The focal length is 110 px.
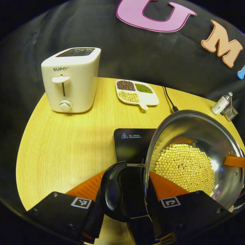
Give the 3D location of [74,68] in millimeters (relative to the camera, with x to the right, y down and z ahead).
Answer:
(-85, -110, 158)

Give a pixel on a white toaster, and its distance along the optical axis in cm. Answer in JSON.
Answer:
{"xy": [71, 80], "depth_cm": 17.6}

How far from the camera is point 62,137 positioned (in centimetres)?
21.4

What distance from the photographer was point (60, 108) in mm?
229

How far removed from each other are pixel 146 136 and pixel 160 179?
12.3 centimetres

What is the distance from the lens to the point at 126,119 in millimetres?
293

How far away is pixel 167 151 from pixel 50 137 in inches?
9.99

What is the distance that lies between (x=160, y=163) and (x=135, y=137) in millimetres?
75

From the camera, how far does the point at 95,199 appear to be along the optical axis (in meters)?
0.069

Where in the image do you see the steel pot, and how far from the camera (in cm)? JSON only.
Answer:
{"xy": [198, 132], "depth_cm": 20.2}

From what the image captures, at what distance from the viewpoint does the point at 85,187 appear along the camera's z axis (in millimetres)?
87

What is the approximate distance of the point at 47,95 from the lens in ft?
0.658

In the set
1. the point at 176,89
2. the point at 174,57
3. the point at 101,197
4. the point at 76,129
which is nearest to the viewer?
the point at 101,197

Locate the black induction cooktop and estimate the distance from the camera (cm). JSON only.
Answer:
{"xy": [131, 145], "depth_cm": 19.7}

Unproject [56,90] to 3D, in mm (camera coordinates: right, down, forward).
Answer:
(-137, -76, 186)

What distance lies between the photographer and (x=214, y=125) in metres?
0.176

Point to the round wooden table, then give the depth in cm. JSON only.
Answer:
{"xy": [62, 150], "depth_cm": 19.6}

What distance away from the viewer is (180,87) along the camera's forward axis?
1.642 ft

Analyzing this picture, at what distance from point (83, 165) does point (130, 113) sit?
0.203 m

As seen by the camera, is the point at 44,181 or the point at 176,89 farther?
the point at 176,89

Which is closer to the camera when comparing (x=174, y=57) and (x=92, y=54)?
(x=92, y=54)
